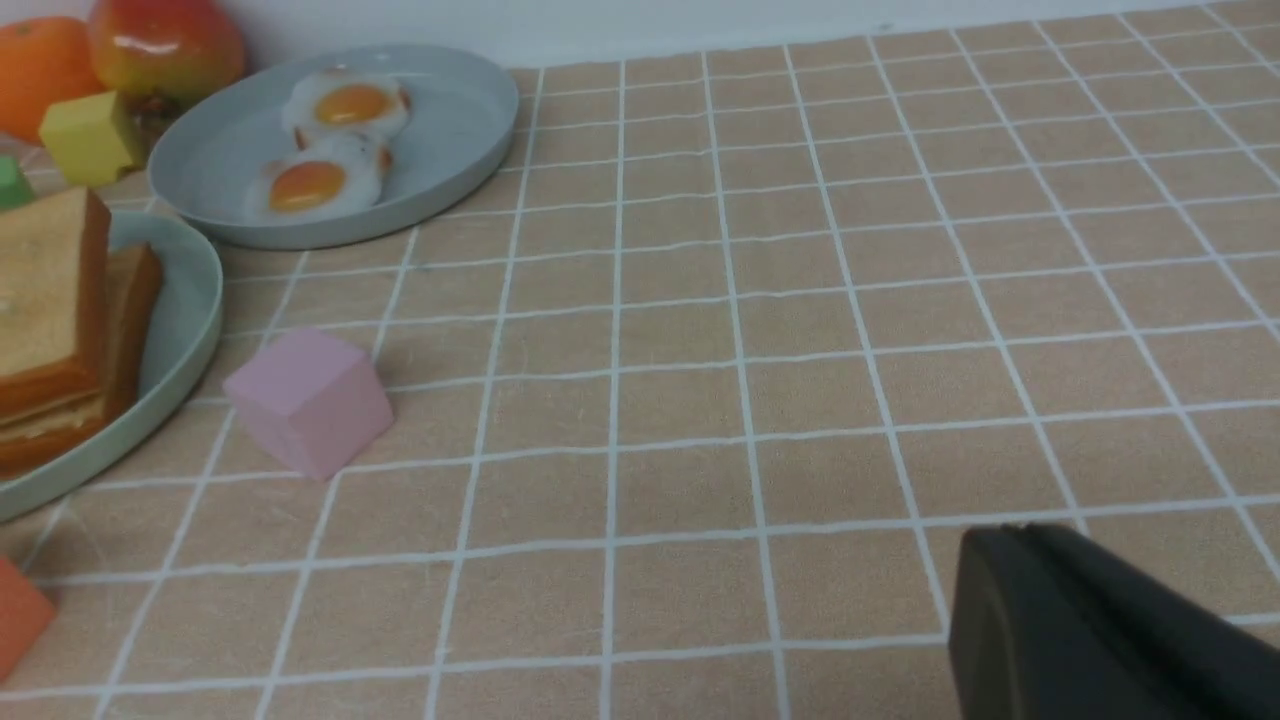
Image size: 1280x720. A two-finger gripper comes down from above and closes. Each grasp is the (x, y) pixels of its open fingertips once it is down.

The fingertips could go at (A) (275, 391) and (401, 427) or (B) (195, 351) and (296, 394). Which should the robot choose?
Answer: A

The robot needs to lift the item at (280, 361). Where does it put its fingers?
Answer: [[228, 462], [409, 382]]

